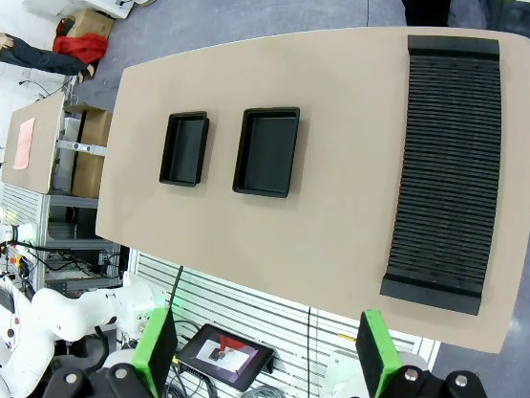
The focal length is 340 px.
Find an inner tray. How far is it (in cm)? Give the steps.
Location: (266, 147)
Edge pixels: (260, 194), (272, 108)
Span in the image = √((272 - 260)² + (194 - 108)²) = 87 px
Real span ≈ 19.0 cm
Depth = focal length × real span / span in the image = 340 × 19.0 / 87 = 74.3 cm
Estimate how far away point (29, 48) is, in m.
2.223
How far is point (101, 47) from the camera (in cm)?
260.2
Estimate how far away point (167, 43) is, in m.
2.226
